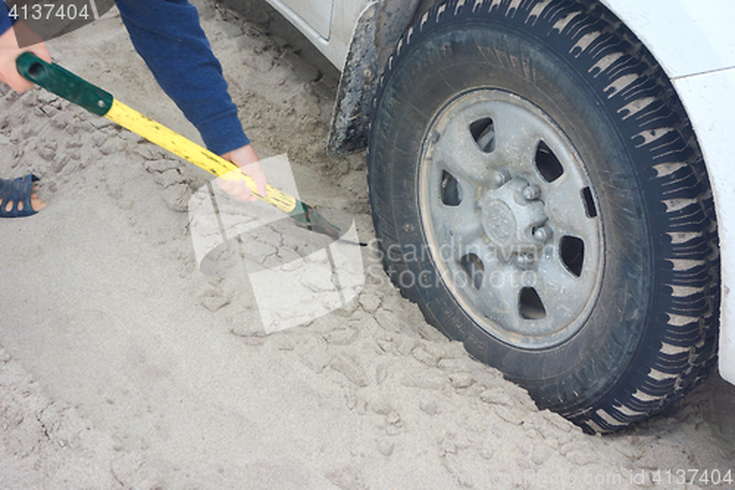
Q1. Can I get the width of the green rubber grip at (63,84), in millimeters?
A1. 40 millimeters

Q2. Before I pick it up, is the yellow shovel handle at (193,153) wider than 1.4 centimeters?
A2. yep

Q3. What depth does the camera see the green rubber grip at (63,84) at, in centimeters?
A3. 122.0 centimeters

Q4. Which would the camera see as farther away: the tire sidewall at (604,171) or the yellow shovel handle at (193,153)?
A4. the yellow shovel handle

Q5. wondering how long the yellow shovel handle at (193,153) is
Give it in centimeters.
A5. 36.4 centimeters

